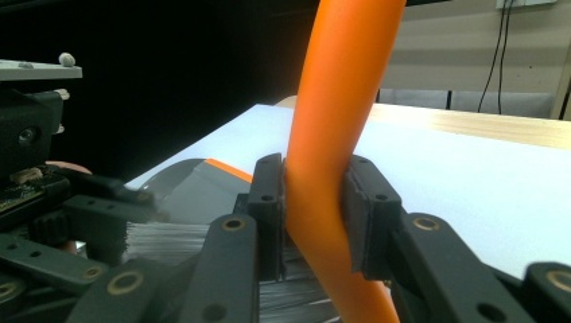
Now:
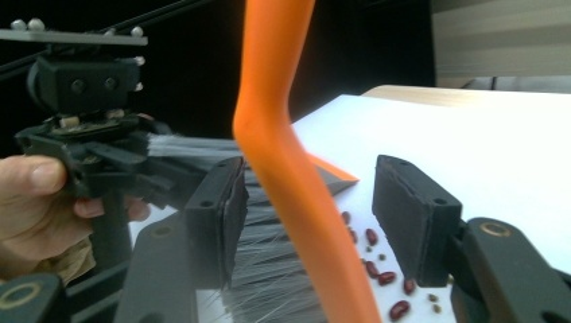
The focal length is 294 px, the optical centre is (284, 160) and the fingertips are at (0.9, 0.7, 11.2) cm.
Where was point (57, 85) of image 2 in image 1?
out of view
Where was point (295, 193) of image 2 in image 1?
[308, 233]
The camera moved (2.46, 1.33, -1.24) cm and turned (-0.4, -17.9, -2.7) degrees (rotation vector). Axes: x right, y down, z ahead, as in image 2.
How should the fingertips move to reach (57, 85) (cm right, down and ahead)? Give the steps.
Match in image 1: out of view, so can't triangulate
Estimated depth ≈ 16.8 cm
Right of the camera ≈ -13.2 cm
Down from the camera ≈ -4.4 cm
Offset = (right, down, depth) - fingertips = (-13.2, -4.4, 16.8) - (0.9, 0.7, 11.2) = (-14.1, -5.1, 5.6) cm
Would the fingertips close on that exact spot? no
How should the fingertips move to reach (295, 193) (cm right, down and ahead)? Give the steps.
Match in image 1: (308, 233)
Lens distortion: small
Without the rotation = (308, 233) rotated by (0.4, 17.9, 2.7) degrees = (402, 240)
Shift in x = 402 - 295 = 107 px
Pixels from centre = 402 - 284 = 118 px
Depth = (focal length × move right - pixels from centre × move ahead) / shift = (294 × 2.46 - 118 × (-1.24)) / 107 = (723.24 - (-146.32)) / 107 = 869.56 / 107 = 8.1 cm
Right of the camera = (x - centre x) × depth / focal length = (295 - 284) × 8.1 / 294 = 0.3 cm
Down from the camera = (y - centre y) × depth / focal length = (193 - 160) × 8.1 / 294 = 0.9 cm
Offset = (right, down, depth) - fingertips = (0.3, 0.9, 8.1) - (0.9, 0.7, 11.2) = (-0.6, 0.2, -3.1) cm
Would the fingertips close on that exact spot? maybe
